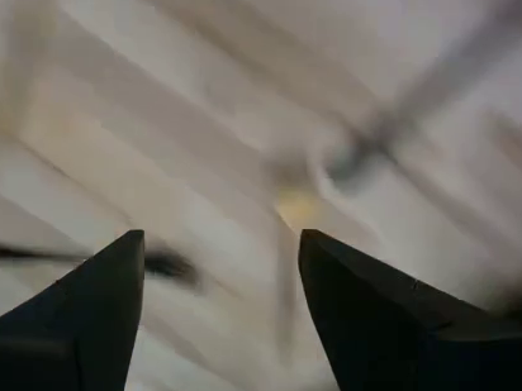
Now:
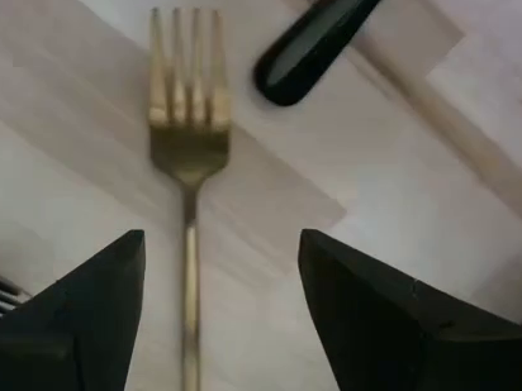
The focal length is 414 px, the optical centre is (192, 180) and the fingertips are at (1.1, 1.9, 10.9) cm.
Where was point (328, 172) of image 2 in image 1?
[365, 214]
